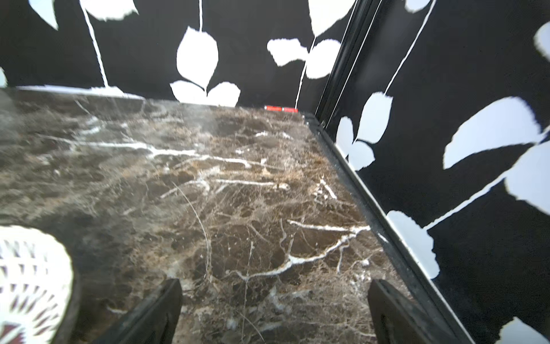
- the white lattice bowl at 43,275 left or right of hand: left
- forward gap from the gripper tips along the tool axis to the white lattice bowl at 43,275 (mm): 14
